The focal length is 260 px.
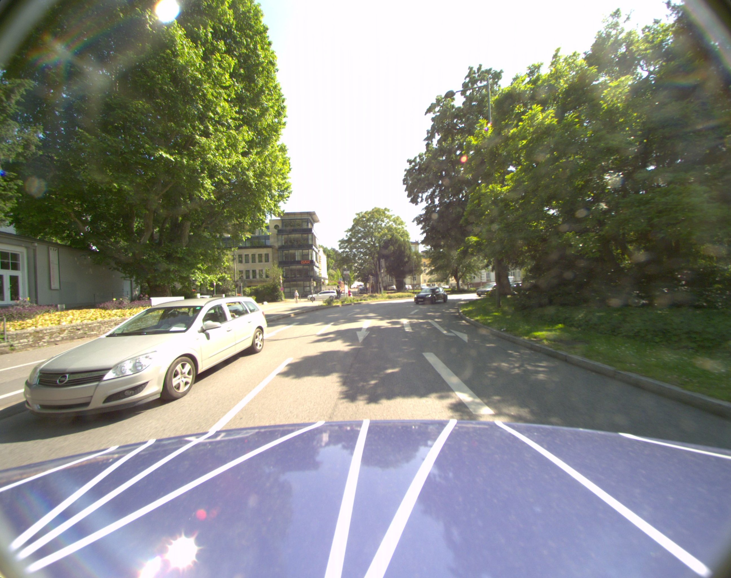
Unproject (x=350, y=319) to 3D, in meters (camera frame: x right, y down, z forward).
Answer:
(-0.86, 1.46, 13.78)

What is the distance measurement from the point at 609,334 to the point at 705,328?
143 cm

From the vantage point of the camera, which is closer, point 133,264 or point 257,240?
point 133,264

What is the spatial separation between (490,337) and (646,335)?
137 inches

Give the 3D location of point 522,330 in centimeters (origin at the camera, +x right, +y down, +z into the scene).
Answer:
(475, 118, 784)

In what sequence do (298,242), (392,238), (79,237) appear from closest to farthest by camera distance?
(79,237)
(392,238)
(298,242)

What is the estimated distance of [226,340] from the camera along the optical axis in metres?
5.09

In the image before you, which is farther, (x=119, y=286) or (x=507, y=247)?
(x=119, y=286)

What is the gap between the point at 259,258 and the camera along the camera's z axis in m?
53.9

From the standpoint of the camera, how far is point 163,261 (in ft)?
71.4

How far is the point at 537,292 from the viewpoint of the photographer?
1070 cm

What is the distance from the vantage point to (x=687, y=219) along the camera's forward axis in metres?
4.89

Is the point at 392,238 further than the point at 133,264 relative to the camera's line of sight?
Yes

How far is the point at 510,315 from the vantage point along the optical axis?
10950 mm

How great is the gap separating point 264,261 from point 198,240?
82.6ft

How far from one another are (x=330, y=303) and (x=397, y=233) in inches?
1601

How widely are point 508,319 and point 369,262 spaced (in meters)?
62.1

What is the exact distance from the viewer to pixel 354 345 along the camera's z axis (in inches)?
296

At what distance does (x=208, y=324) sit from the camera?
5.39m

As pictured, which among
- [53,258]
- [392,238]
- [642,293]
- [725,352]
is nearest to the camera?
[725,352]

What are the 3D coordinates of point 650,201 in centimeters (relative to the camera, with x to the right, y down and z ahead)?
(625, -200, 566)

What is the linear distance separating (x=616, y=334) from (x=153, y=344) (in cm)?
940

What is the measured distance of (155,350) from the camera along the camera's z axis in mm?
3932
